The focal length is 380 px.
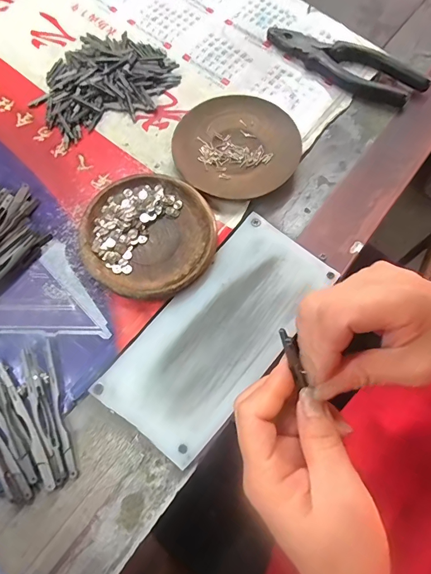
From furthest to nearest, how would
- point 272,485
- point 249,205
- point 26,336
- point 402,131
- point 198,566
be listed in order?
point 198,566 > point 402,131 > point 249,205 > point 26,336 > point 272,485

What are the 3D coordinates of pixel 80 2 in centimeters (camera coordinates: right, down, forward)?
(-15.4, -32.5, 43.3)

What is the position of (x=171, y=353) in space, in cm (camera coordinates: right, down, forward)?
(-3.4, 5.2, 29.4)

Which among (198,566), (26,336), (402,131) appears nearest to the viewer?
(26,336)

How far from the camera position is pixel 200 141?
0.36m

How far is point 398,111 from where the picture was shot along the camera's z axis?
1.265 ft

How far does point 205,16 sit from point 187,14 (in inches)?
0.77

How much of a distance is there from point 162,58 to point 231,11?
112 millimetres

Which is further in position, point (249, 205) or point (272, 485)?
point (249, 205)

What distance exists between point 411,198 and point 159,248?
990 mm

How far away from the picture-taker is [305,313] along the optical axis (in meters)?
0.21

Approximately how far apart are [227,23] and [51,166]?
0.26m

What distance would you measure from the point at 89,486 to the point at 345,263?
0.881 ft

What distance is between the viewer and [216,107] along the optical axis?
0.37 meters

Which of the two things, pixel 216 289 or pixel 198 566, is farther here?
pixel 198 566

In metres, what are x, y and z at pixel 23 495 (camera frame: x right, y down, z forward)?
(-0.133, 0.144, 0.261)

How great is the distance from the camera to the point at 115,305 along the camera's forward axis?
0.31 meters

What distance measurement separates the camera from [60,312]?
0.31m

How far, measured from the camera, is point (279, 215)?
0.35 metres

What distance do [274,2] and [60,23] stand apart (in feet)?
0.79

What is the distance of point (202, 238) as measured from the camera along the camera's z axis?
321 millimetres

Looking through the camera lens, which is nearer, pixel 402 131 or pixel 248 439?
pixel 248 439

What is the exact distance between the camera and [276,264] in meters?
0.32
